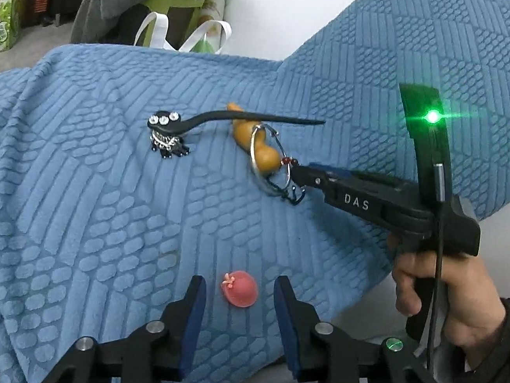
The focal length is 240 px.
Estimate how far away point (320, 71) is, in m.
0.281
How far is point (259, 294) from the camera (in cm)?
16.0
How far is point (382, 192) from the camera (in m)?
0.142
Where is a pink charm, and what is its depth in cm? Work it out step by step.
Pixel: (239, 289)
Edges: (235, 271), (244, 308)
Size in pixels = sqrt((244 - 235)^2 + (308 - 271)^2) = 38 px
Physical size: about 2.5 cm
Depth = focal length * physical size / size in pixels = 240 * 2.5 / 38 = 15.8 cm
